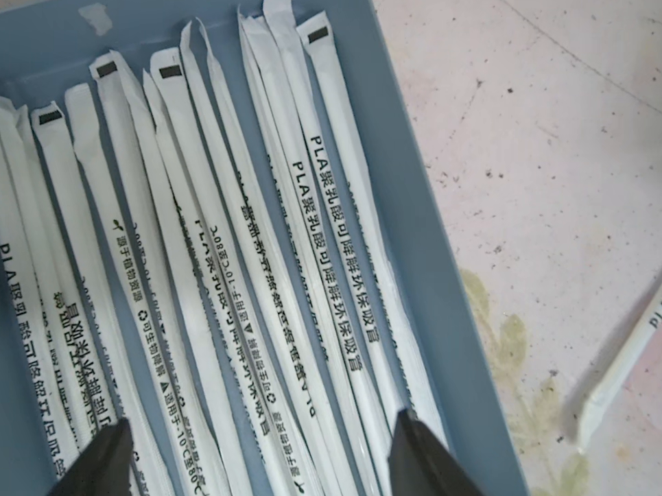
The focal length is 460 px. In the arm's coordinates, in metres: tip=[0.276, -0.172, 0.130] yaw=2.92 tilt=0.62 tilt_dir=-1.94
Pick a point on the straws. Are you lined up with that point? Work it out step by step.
Straws: at (204, 252)
Spot straight below the gripper: (239, 355)
Offset right in the picture: about -0.015 m
Offset up in the picture: about 0.041 m
Picture right, in the arm's axes = (cos(yaw), sin(yaw)) = (cos(2.92), sin(2.92)) = (-0.976, 0.220)
Picture up, in the arm's axes = (-sin(yaw), cos(yaw)) = (-0.220, -0.976)
Move = offset right * picture right + offset up * picture up = -0.015 * (-0.976, 0.220) + 0.041 * (-0.220, -0.976) = (0.006, -0.043) m
Goal = tip + move = (0.276, -0.172) + (0.006, -0.043) = (0.282, -0.215) m
Length of the move = sqrt(0.006^2 + (-0.043)^2) = 0.043 m
Lined up (within 0.02 m)? 0.043 >= 0.02, so no
